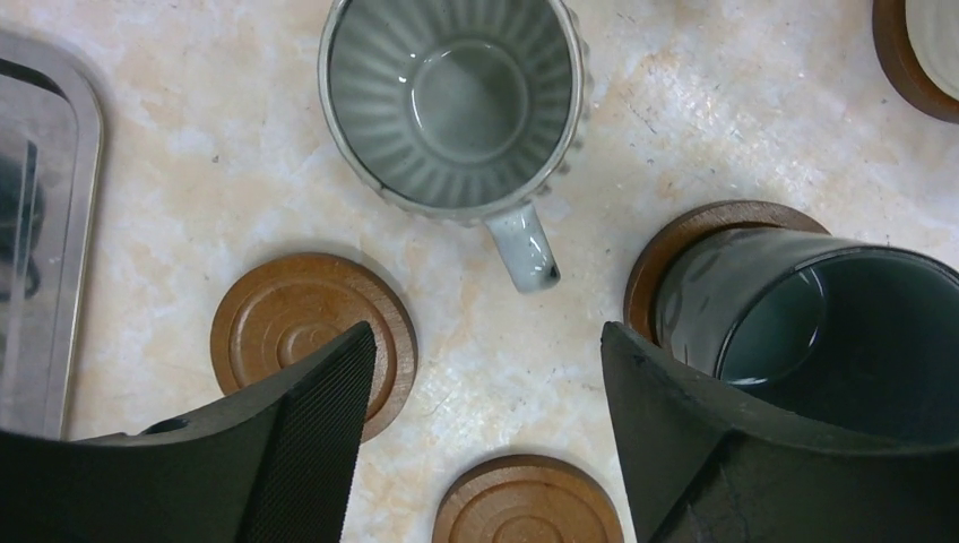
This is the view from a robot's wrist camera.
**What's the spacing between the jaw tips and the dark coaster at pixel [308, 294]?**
13.8 cm

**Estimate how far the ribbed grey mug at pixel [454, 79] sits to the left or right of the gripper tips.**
left 1.6 cm

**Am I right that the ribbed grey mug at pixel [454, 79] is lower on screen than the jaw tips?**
no

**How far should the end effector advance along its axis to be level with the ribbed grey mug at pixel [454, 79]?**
13.3 cm

